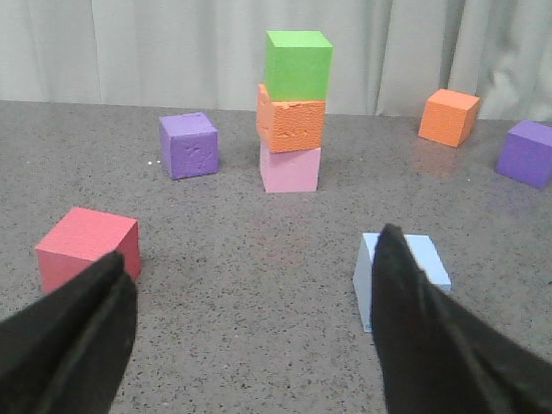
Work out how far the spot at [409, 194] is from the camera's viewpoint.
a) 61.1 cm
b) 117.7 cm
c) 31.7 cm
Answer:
a
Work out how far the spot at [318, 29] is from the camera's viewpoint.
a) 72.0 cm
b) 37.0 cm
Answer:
a
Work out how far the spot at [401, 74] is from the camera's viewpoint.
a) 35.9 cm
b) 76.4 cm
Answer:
b
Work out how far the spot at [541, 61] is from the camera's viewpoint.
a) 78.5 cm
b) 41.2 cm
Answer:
a
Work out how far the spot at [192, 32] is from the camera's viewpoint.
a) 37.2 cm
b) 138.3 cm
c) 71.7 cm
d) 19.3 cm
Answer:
c
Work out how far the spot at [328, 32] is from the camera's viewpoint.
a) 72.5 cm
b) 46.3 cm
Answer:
a
